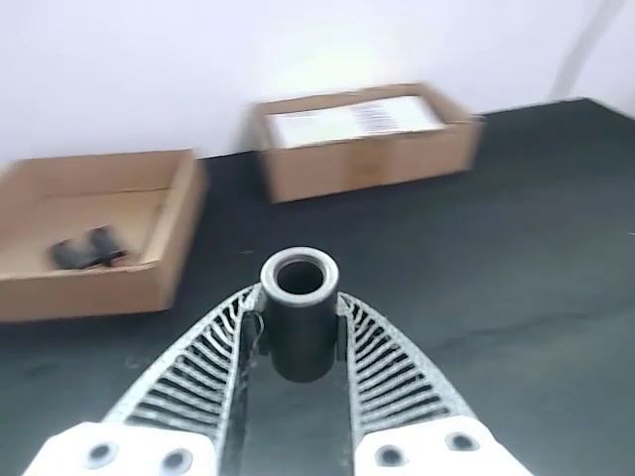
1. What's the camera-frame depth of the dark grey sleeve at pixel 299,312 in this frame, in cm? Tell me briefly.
About 10.9 cm from the camera.
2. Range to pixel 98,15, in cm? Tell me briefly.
37.5 cm or so.
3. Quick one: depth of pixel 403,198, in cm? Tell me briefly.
Somewhere near 39.5 cm.
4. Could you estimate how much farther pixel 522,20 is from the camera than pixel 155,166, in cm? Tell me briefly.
It's 8.5 cm deeper.
